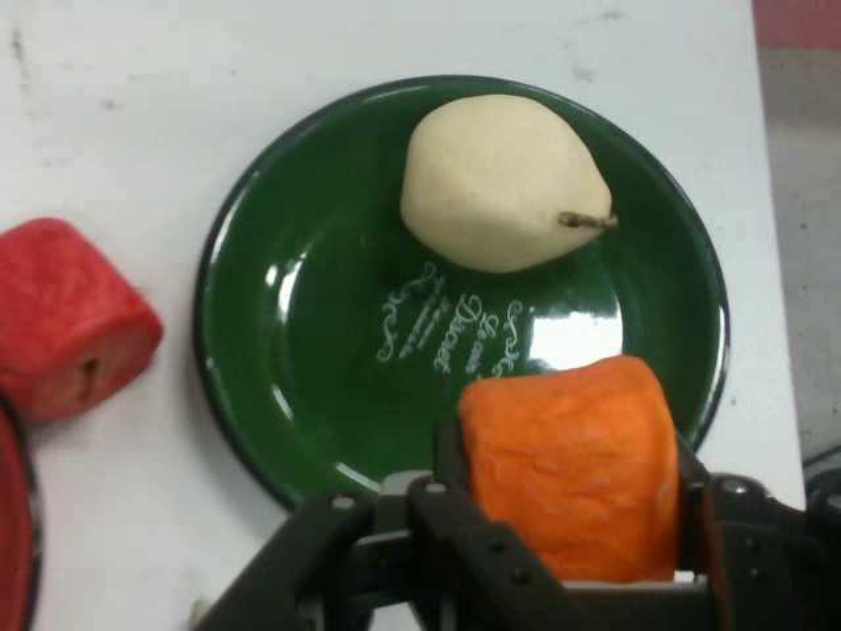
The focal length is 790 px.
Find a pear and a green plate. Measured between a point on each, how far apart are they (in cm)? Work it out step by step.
Pear: at (506, 191), depth ~ 31.5 cm
Green plate: at (343, 338), depth ~ 35.4 cm
Offset in the image plane ~ 9.1 cm
Depth offset = 35.4 - 31.5 = 3.9 cm
Total distance = sqrt(offset in the image plane**2 + depth offset**2) = sqrt(9.1**2 + 3.9**2) = 9.9 cm
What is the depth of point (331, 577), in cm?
12.2
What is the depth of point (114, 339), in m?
0.309
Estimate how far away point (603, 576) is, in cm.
14.5
